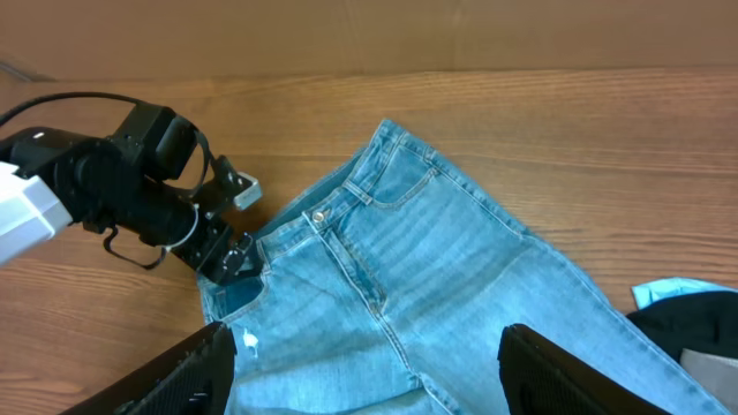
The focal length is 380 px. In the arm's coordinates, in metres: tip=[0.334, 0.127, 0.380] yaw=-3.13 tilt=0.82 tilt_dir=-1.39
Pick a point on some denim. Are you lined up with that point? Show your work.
Denim: pixel (406, 269)
Going straight down, the gripper lands at: (422, 353)
Offset right in the picture ≈ -0.017 m
Offset up in the picture ≈ 0.101 m
Picture right, in the arm's axes = (cos(yaw), sin(yaw)) = (cos(-3.13), sin(-3.13)) = (-1.000, -0.012)
Picture up, in the arm's axes = (-sin(yaw), cos(yaw)) = (0.012, -1.000)
Move = offset right * picture right + offset up * picture up = -0.017 * (-1.000, -0.012) + 0.101 * (0.012, -1.000) = (0.018, -0.101) m
New position = tip + move = (0.334, 0.127) + (0.018, -0.101) = (0.352, 0.026) m
Length of the move = sqrt(0.018^2 + (-0.101)^2) = 0.103 m
Lined up (within 0.02 m)? 0.103 >= 0.02, so no
